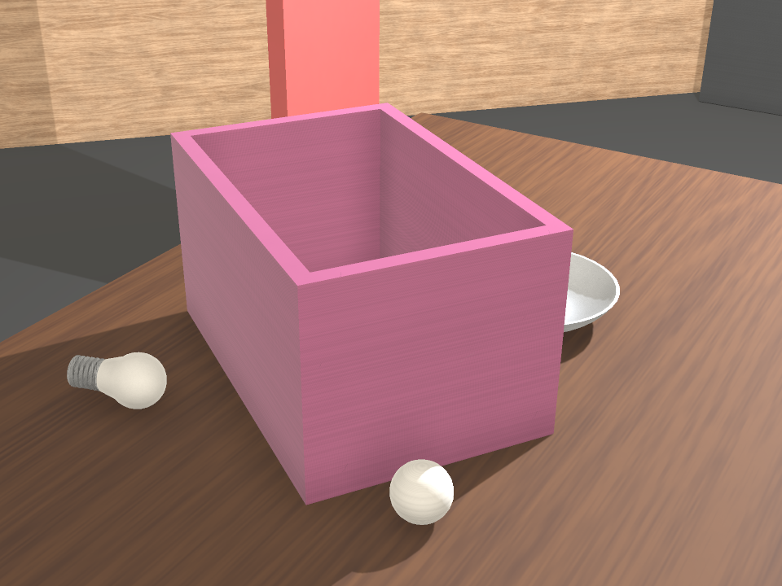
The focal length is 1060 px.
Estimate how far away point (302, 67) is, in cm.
212.3
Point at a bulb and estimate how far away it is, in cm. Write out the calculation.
Position in the image: (120, 378)
Endpoints: (68, 380), (166, 380)
Span in pixels = 166 - 68 = 98 px
Actual span ≈ 8.0 cm
Depth = focal length × actual span / span in pixels = 1060 × 8.0 / 98 = 86.5 cm
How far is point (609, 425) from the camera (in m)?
0.811
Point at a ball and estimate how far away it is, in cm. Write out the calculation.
Position in the image: (421, 491)
Endpoints: (421, 459), (421, 524)
Span in pixels = 524 - 459 = 65 px
Actual span ≈ 4.2 cm
Depth = focal length × actual span / span in pixels = 1060 × 4.2 / 65 = 68.5 cm
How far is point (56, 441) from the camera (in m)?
0.787
